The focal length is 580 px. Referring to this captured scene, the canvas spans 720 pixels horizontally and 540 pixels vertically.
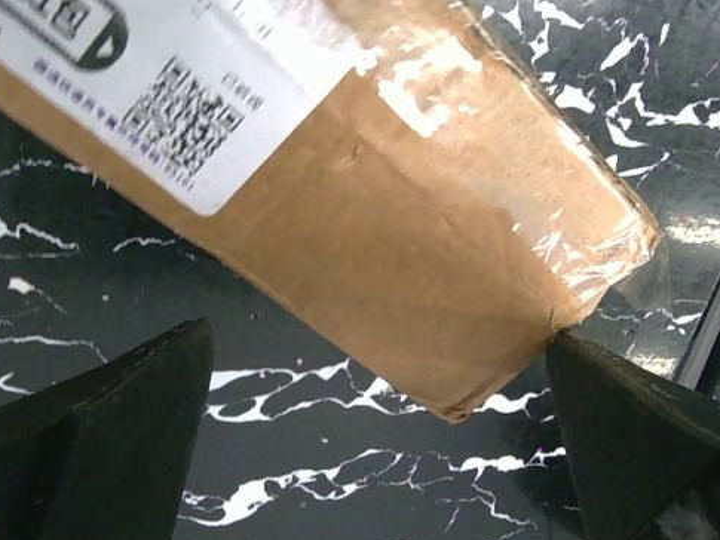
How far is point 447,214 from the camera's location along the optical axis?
0.12 metres

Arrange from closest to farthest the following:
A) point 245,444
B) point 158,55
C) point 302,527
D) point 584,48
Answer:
1. point 158,55
2. point 584,48
3. point 245,444
4. point 302,527

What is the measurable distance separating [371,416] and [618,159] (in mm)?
136

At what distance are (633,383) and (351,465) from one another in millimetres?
164

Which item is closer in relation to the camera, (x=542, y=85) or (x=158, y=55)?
(x=158, y=55)

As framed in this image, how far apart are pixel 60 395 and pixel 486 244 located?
86 millimetres

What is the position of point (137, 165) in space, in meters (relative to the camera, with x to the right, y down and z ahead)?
(-0.042, -0.020, 0.111)

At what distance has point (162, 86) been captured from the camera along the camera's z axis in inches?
4.10

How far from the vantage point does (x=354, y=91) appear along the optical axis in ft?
0.36

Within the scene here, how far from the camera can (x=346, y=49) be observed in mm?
106

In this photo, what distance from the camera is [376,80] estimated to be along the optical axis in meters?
0.11

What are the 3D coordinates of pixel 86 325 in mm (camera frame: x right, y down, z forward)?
(-93, 19, 202)

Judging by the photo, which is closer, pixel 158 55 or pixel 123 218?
pixel 158 55

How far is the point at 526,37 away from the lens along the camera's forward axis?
0.592 ft

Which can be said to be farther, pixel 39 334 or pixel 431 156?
pixel 39 334

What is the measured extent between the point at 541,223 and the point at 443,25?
0.153 feet

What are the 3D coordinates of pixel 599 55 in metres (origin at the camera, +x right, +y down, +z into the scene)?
(0.079, -0.071, 0.186)

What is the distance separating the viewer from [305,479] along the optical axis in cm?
24.4

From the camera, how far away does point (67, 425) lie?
0.273 ft

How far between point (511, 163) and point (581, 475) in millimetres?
68

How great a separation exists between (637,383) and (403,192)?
5.7cm

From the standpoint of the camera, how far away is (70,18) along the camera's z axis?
0.322 feet

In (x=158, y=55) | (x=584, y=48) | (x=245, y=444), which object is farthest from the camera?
(x=245, y=444)
